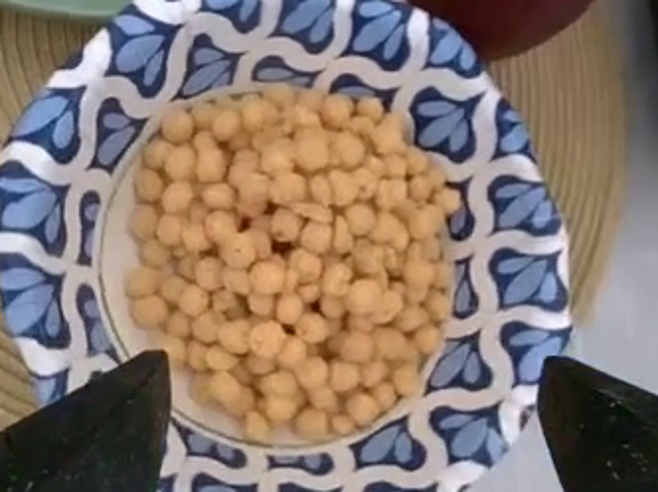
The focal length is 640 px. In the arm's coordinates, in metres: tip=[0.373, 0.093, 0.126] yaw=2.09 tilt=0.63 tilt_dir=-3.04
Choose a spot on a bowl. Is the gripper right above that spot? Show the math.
Bowl: pixel (291, 251)
Where the gripper would land: (238, 393)
Gap right in the picture ~ 0.015 m
Gap up in the picture ~ 0.047 m
Picture right, in the arm's axes = (cos(yaw), sin(yaw)) = (cos(2.09), sin(2.09)) = (-0.496, 0.868)
Picture up, in the arm's axes = (-sin(yaw), cos(yaw)) = (-0.868, -0.496)
Move = gap right * picture right + gap up * picture up = 0.015 * (-0.496, 0.868) + 0.047 * (-0.868, -0.496) = (-0.048, -0.010) m
Target = tip + move = (0.373, 0.093) + (-0.048, -0.010) = (0.325, 0.083) m
Length of the move = sqrt((-0.048)**2 + (-0.010)**2) = 0.049 m
Lined up (within 0.02 m)? 0.049 >= 0.02, so no
